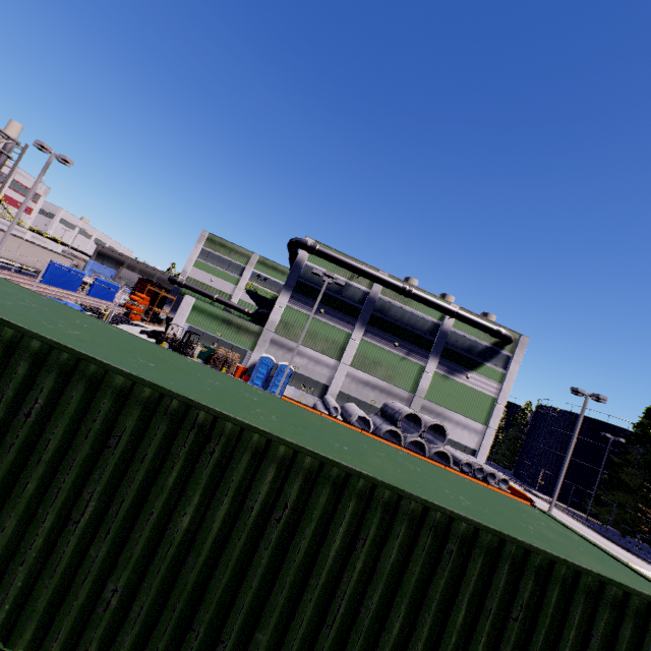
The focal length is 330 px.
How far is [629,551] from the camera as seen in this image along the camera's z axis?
93.5ft

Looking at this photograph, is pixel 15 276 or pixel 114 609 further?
pixel 15 276

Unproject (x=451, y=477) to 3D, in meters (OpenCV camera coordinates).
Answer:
(1.74, 2.10, 4.50)

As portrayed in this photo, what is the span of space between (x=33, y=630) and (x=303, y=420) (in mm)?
2762

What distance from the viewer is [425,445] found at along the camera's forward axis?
25281mm

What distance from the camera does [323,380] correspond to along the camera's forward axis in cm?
3141

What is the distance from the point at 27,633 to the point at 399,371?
31149 mm

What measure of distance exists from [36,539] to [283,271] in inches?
1840

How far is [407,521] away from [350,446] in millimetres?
1013

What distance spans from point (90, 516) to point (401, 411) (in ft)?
82.8

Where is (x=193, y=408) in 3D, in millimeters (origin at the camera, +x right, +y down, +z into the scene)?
(-1118, 703, 2762)

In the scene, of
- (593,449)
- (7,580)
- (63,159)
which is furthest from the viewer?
(593,449)

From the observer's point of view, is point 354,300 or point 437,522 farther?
point 354,300

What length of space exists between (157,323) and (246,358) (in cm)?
1996

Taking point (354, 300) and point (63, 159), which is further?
point (354, 300)

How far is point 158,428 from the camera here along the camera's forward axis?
2727 millimetres

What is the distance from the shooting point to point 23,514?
2617 mm

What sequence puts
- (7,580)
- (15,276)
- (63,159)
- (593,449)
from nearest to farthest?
1. (7,580)
2. (63,159)
3. (15,276)
4. (593,449)

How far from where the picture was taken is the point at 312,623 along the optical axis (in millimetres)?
2711

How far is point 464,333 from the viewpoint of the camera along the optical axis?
33000 millimetres

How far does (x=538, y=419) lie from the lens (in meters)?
51.4

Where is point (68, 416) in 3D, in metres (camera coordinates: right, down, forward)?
(-2.13, 0.76, 2.70)

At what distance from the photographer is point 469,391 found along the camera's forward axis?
32562 mm
